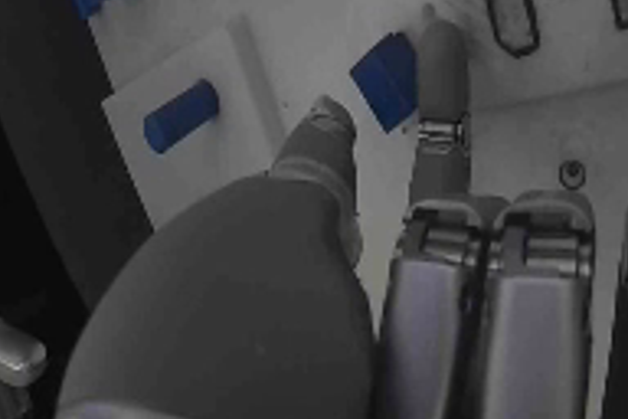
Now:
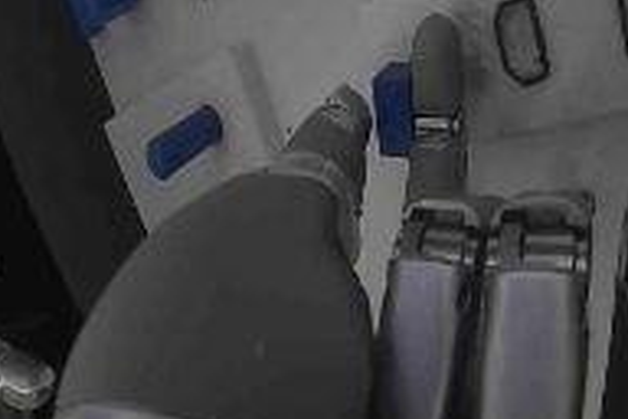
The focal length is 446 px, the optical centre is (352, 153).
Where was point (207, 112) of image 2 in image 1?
[204, 87]
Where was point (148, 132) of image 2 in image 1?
[146, 107]
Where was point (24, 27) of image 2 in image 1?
[22, 8]
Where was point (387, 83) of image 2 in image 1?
[382, 54]
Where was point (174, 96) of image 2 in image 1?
[172, 72]
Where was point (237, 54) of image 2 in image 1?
[233, 28]
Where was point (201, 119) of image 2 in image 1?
[198, 93]
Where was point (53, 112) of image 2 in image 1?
[51, 92]
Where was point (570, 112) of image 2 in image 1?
[561, 83]
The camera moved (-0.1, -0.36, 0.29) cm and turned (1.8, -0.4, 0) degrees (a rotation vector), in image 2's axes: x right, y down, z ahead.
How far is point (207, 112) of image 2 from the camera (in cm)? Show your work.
Same point in image 1: (204, 87)
Lens distortion: too large to triangulate
Depth ≈ 19.6 cm
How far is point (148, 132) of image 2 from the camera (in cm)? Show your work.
Same point in image 1: (146, 107)
Lens distortion: too large to triangulate
Depth ≈ 23.1 cm
